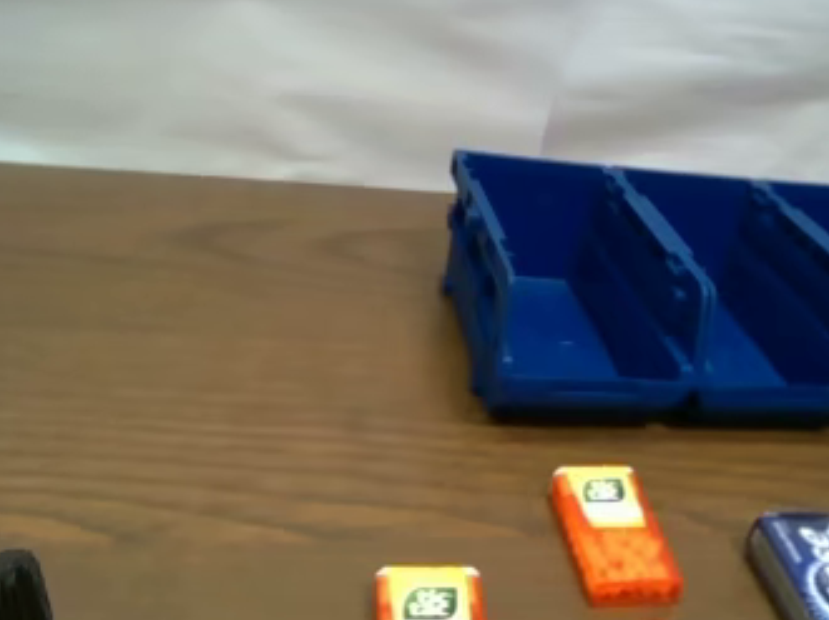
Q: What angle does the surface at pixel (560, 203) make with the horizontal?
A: 87 degrees
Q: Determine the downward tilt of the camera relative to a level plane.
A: 31 degrees
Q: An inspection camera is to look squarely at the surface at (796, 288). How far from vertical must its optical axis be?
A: 87 degrees
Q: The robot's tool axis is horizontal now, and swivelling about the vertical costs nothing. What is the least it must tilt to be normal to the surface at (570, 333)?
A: 88 degrees
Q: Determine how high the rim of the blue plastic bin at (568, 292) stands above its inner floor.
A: 80 mm
